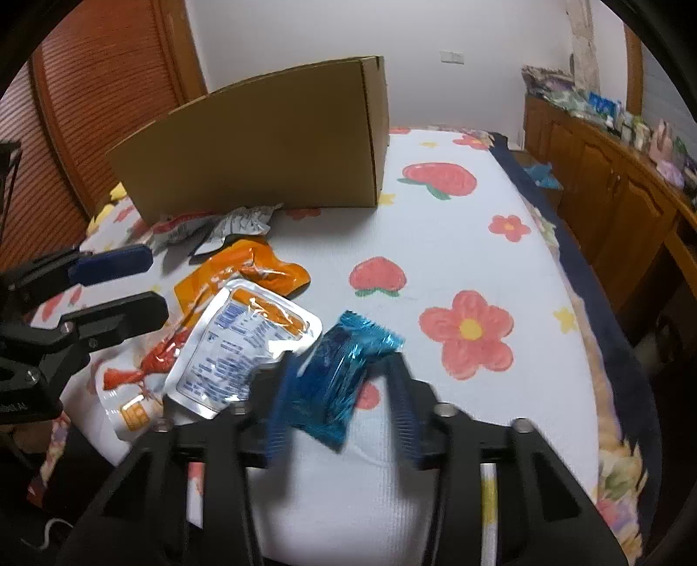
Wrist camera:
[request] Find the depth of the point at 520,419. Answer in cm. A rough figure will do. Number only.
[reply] 6
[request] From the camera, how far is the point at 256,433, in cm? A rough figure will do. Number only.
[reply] 7
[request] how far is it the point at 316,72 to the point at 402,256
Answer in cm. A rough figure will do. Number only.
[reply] 14
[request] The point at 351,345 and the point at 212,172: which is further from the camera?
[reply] point at 212,172
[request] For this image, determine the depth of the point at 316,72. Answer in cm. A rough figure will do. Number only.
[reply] 13
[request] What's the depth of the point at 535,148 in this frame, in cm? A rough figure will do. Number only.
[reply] 133
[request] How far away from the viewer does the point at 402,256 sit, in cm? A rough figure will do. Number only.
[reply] 17
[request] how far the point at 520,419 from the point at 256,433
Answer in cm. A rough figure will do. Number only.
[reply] 8
